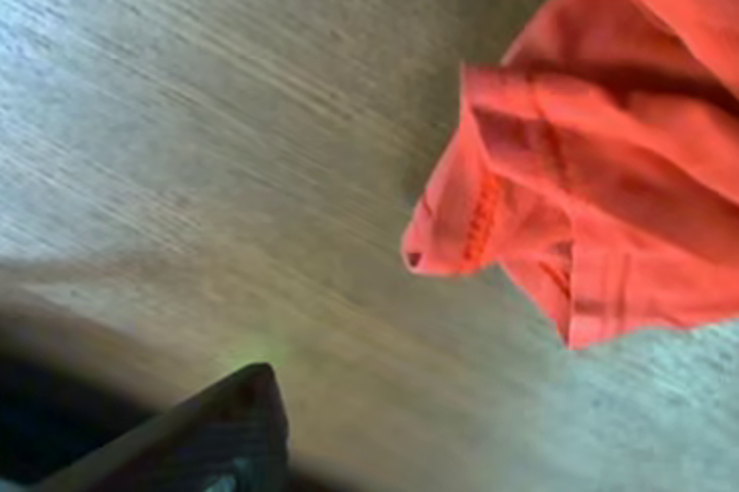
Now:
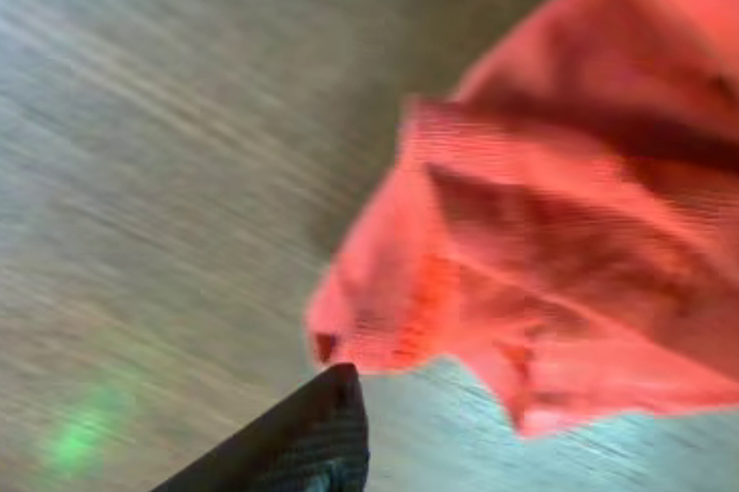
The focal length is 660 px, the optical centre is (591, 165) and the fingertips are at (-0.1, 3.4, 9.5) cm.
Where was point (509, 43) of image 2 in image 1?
[531, 26]
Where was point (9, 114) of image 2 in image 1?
[205, 105]
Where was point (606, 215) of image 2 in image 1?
[599, 135]
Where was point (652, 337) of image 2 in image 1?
[640, 225]
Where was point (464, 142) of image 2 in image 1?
[497, 88]
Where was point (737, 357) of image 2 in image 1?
[705, 239]
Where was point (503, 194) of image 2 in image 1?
[525, 123]
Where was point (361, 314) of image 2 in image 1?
[436, 226]
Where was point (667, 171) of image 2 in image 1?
[635, 98]
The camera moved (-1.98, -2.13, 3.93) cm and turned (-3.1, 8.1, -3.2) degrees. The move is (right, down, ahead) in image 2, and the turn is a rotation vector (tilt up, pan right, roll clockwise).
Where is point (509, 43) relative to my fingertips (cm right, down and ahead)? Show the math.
Match in image 1: (531, 26)
Lens distortion: small
Corrected for the turn = (531, 26) rotated by (3.1, -8.1, 3.2) degrees = (443, -21)
Shift in x = 443 - 509 = -66 px
Pixels from centre = 443 - 591 = -148 px
Depth = (focal length * move right - pixels from centre * move ahead) / shift = (660 * (-1.98) - (-148) * 3.93) / (-66) = (-1306.8 - (-581.64)) / (-66) = -725.16 / (-66) = 11.0 cm
Right of the camera = (x - centre x) * depth / focal length = (509 - 591) * 11.0 / 660 = -1.4 cm
Down from the camera = (y - centre y) * depth / focal length = (43 - 165) * 11.0 / 660 = -2.0 cm
From the fingertips = (right, down, depth) - fingertips = (-1.4, -2.0, 11.0) - (-0.1, 3.4, 9.5) = (-1.3, -5.4, 1.5) cm
Between the fingers? no
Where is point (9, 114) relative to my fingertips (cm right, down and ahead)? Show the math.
Match in image 1: (205, 105)
Lens distortion: small
Corrected for the turn = (205, 105) rotated by (3.1, -8.1, 3.2) degrees = (69, 34)
Shift in y = 34 - 114 = -80 px
Pixels from centre = 34 - 165 = -131 px
Depth = (focal length * move down - pixels from centre * move ahead) / shift = (660 * (-2.13) - (-131) * 3.93) / (-80) = (-1405.8 - (-514.83)) / (-80) = -890.97 / (-80) = 11.1 cm
Right of the camera = (x - centre x) * depth / focal length = (9 - 591) * 11.1 / 660 = -9.8 cm
Down from the camera = (y - centre y) * depth / focal length = (114 - 165) * 11.1 / 660 = -0.9 cm
From the fingertips = (right, down, depth) - fingertips = (-9.8, -0.9, 11.1) - (-0.1, 3.4, 9.5) = (-9.7, -4.3, 1.6) cm
Between the fingers? no
